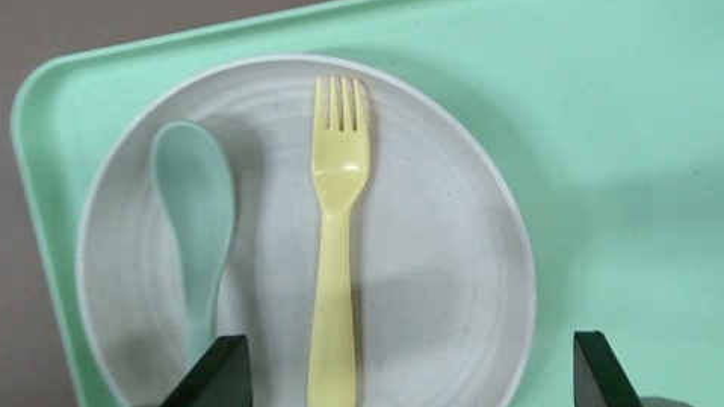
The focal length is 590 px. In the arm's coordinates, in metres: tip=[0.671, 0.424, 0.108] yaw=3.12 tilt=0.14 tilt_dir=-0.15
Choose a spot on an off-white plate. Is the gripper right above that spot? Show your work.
Off-white plate: pixel (434, 280)
Going straight down, the gripper lands at: (456, 242)
Error right in the image ~ -0.010 m
Error up in the image ~ -0.017 m
Image right, in the arm's axes = (cos(yaw), sin(yaw)) = (cos(3.12), sin(3.12)) = (-1.000, 0.022)
Image up, in the arm's axes = (-sin(yaw), cos(yaw)) = (-0.022, -1.000)
Move = error right * image right + error up * image up = -0.010 * (-1.000, 0.022) + (-0.017) * (-0.022, -1.000) = (0.010, 0.017) m
Goal = tip + move = (0.671, 0.424) + (0.010, 0.017) = (0.681, 0.441) m
Distance to move = sqrt(0.010**2 + 0.017**2) = 0.01972 m
Lined up (within 0.02 m)? 0.01972 < 0.02, so yes
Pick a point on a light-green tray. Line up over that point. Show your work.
Light-green tray: pixel (689, 146)
Going straight down, the gripper lands at: (456, 242)
Error right in the image ~ 0.101 m
Error up in the image ~ 0.044 m
Image right, in the arm's axes = (cos(yaw), sin(yaw)) = (cos(3.12), sin(3.12)) = (-1.000, 0.022)
Image up, in the arm's axes = (-sin(yaw), cos(yaw)) = (-0.022, -1.000)
Move = error right * image right + error up * image up = 0.101 * (-1.000, 0.022) + 0.044 * (-0.022, -1.000) = (-0.102, -0.042) m
Goal = tip + move = (0.671, 0.424) + (-0.102, -0.042) = (0.569, 0.382) m
Distance to move = sqrt((-0.102)**2 + (-0.042)**2) = 0.110 m
Lined up to begin with (within 0.02 m)? 0.110 >= 0.02, so no
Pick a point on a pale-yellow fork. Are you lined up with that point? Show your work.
Pale-yellow fork: pixel (336, 251)
Going straight down, the gripper lands at: (456, 242)
Error right in the image ~ -0.054 m
Error up in the image ~ -0.003 m
Image right, in the arm's axes = (cos(yaw), sin(yaw)) = (cos(3.12), sin(3.12)) = (-1.000, 0.022)
Image up, in the arm's axes = (-sin(yaw), cos(yaw)) = (-0.022, -1.000)
Move = error right * image right + error up * image up = -0.054 * (-1.000, 0.022) + (-0.003) * (-0.022, -1.000) = (0.054, 0.002) m
Goal = tip + move = (0.671, 0.424) + (0.054, 0.002) = (0.725, 0.426) m
Distance to move = sqrt(0.054**2 + 0.002**2) = 0.054 m
Lined up (within 0.02 m)? 0.054 >= 0.02, so no
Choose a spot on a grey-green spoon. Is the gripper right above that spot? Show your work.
Grey-green spoon: pixel (195, 220)
Going straight down, the gripper lands at: (456, 242)
Error right in the image ~ -0.119 m
Error up in the image ~ 0.010 m
Image right, in the arm's axes = (cos(yaw), sin(yaw)) = (cos(3.12), sin(3.12)) = (-1.000, 0.022)
Image up, in the arm's axes = (-sin(yaw), cos(yaw)) = (-0.022, -1.000)
Move = error right * image right + error up * image up = -0.119 * (-1.000, 0.022) + 0.010 * (-0.022, -1.000) = (0.119, -0.013) m
Goal = tip + move = (0.671, 0.424) + (0.119, -0.013) = (0.790, 0.411) m
Distance to move = sqrt(0.119**2 + (-0.013)**2) = 0.120 m
Lined up (within 0.02 m)? 0.120 >= 0.02, so no
